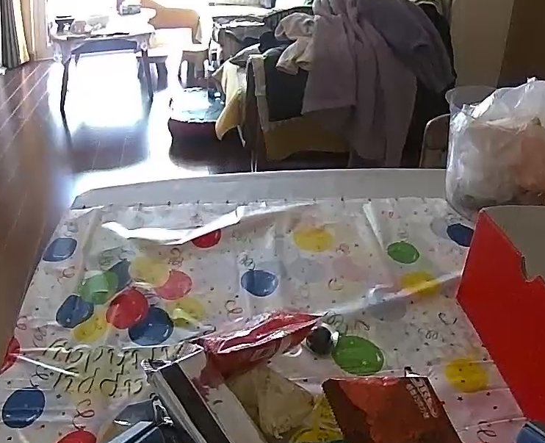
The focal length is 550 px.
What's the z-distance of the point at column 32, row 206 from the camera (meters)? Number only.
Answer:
2.371
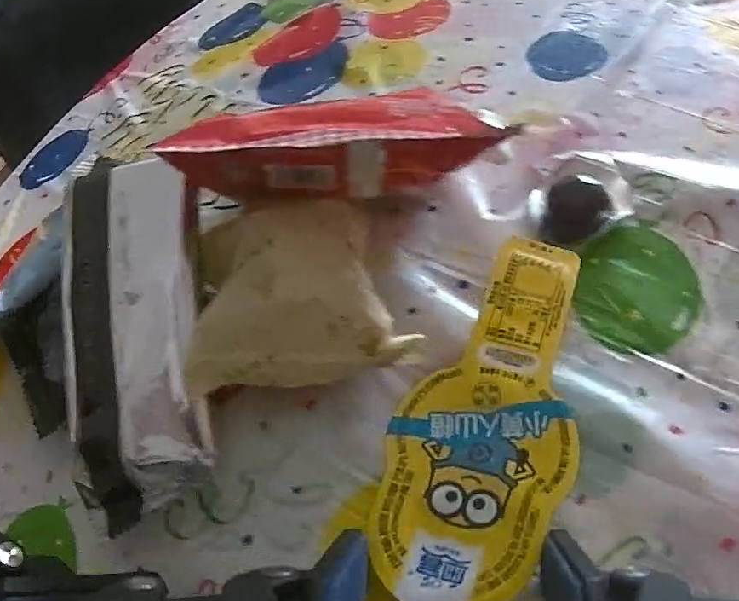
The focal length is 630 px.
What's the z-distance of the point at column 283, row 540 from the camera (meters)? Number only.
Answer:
0.173
